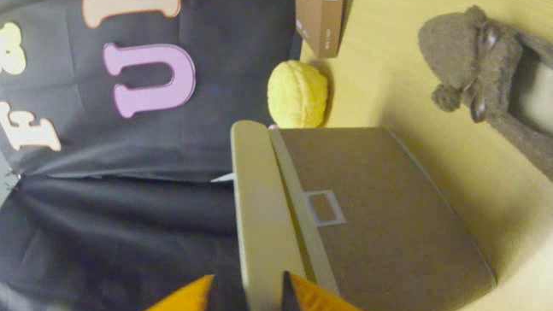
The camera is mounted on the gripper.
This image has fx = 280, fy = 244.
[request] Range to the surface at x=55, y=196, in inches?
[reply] 38.3
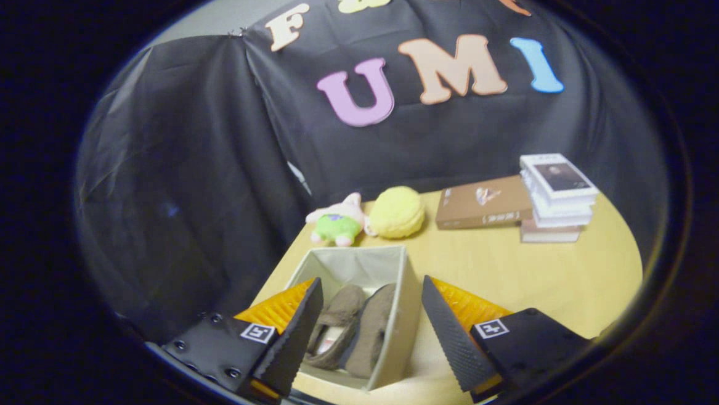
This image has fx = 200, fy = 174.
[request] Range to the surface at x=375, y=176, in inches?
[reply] 39.2
